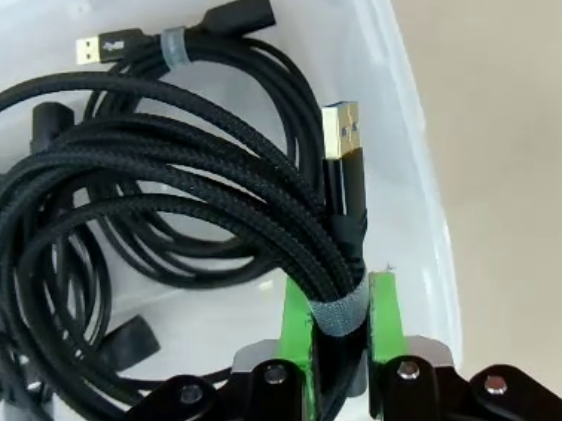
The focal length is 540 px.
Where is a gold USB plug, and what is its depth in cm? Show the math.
Position in the image: (341, 133)
Opposite edges: (339, 103), (343, 155)
Apparent size = sqrt((343 - 339)^2 + (155 - 103)^2) = 52 px
Real size: about 1.2 cm
Distance = focal length * real size / apparent size = 540 * 1.2 / 52 = 12.5 cm
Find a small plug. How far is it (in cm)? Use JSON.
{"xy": [100, 46], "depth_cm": 23.5}
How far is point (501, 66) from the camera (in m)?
0.30
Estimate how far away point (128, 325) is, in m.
0.27
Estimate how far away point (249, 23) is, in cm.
24.3
